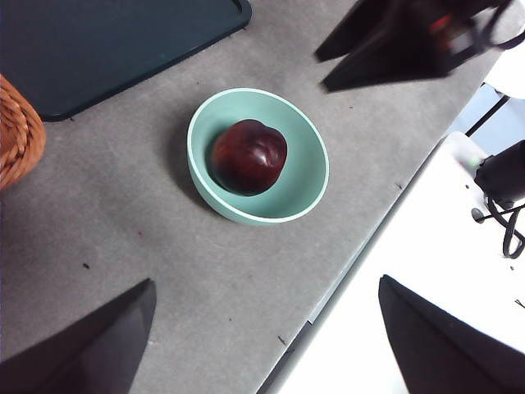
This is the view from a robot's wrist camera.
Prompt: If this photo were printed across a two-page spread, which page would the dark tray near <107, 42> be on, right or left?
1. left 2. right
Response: 1

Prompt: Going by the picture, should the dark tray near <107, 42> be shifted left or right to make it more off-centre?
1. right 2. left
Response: 2

